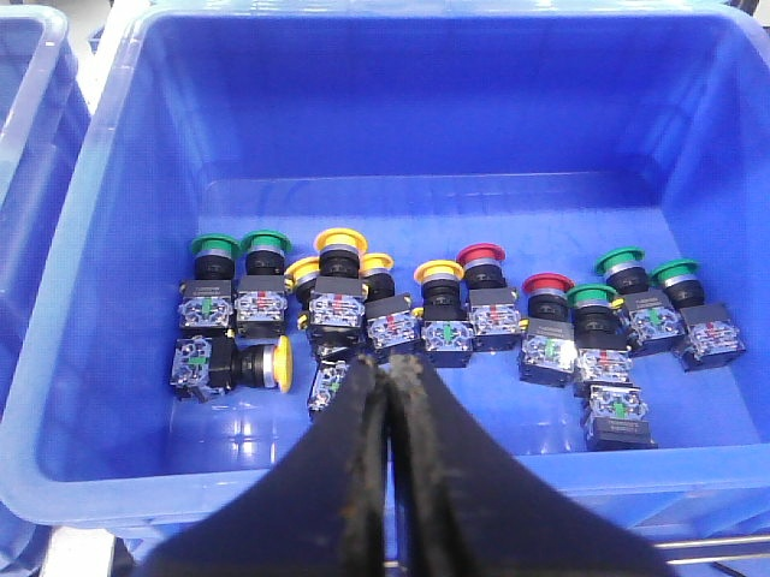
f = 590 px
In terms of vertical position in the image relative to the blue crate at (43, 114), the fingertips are further down.
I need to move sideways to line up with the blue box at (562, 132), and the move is 15.4 cm to the right.
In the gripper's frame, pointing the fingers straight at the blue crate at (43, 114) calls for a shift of 19.5 cm to the left and 3.1 cm up.
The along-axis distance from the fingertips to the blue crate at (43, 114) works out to 26.2 cm.
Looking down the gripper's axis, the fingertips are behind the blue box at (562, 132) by 40.6 cm.
